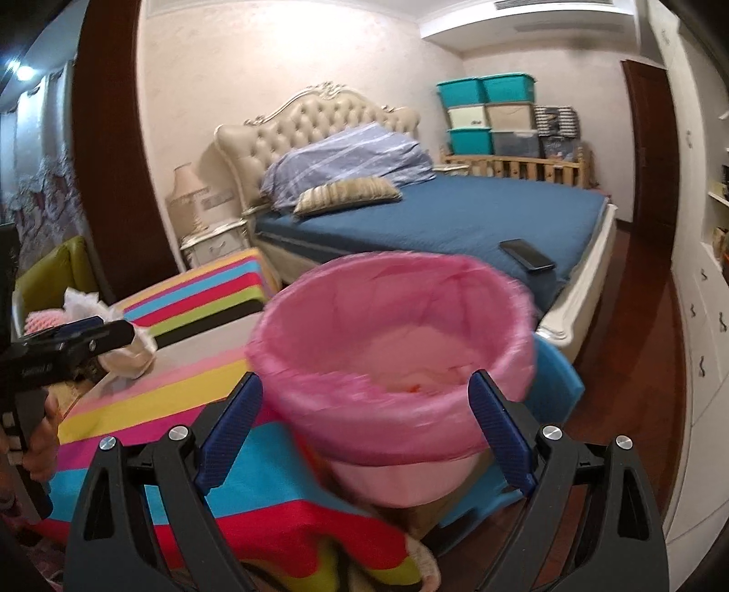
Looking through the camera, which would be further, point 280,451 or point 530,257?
point 530,257

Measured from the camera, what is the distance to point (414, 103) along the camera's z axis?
259.8 cm

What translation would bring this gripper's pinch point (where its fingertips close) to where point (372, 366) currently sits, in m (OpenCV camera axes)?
(0.004, 0.047, 0.223)

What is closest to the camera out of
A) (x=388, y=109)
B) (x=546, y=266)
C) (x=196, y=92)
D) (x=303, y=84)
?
(x=546, y=266)

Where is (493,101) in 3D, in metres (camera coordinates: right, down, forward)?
(1.368, -2.177, 2.262)

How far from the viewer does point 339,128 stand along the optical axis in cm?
208.5

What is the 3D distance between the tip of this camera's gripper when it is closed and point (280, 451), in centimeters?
9.0

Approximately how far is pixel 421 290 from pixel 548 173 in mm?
2867

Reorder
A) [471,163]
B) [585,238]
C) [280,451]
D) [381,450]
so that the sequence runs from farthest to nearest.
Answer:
[471,163]
[585,238]
[280,451]
[381,450]

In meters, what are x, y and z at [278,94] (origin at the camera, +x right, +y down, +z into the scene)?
(-0.741, -1.700, 1.766)

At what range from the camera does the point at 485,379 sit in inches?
3.93

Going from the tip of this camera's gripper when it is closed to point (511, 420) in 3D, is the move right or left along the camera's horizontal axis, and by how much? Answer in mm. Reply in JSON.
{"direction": "right", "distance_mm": 45}

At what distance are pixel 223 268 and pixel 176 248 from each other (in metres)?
1.47

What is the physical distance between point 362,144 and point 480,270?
1846mm

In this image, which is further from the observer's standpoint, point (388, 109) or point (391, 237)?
point (388, 109)

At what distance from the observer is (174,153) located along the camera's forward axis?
1.46m

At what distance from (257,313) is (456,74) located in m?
4.33

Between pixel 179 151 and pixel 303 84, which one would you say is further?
pixel 303 84

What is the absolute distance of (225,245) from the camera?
1613 millimetres

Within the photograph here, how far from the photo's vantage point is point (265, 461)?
0.15 m

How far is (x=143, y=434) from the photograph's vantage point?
6.51 inches

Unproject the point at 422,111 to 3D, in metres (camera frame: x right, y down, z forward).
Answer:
(0.635, -2.209, 2.699)

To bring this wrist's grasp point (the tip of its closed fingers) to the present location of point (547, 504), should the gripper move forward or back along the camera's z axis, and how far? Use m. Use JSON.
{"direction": "back", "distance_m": 0.088}

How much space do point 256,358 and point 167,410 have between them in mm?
114

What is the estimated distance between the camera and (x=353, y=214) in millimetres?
1252

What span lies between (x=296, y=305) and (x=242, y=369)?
0.09 m

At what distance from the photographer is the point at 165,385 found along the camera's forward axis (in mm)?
221
